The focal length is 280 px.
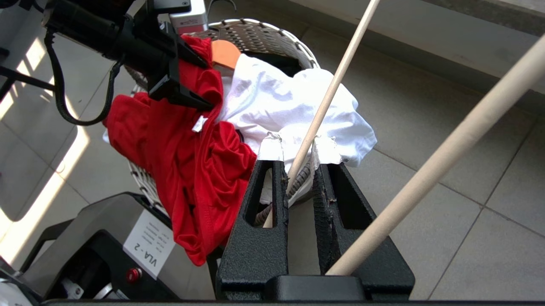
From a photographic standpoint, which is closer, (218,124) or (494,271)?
(218,124)

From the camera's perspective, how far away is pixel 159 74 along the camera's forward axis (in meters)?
0.34

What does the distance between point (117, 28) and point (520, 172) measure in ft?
2.60

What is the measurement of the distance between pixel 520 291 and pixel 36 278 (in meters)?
1.04

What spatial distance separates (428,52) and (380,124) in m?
0.19

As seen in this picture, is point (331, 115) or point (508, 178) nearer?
point (331, 115)

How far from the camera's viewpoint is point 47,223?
973mm

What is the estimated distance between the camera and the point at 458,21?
50.6 centimetres

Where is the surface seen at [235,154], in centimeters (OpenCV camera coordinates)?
(-5.2, 0.1, 35.9)

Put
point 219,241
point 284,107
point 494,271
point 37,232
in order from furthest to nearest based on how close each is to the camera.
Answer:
point 37,232 → point 494,271 → point 284,107 → point 219,241

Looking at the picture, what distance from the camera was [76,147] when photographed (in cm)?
99.9

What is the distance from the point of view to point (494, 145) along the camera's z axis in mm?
628

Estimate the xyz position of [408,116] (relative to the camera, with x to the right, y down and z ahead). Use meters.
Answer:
(0.337, -0.096, 0.698)

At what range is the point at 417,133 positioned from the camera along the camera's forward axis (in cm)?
68.5

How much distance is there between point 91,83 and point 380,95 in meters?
1.03

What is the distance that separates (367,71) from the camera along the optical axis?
2.459ft

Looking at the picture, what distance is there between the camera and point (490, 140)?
633mm
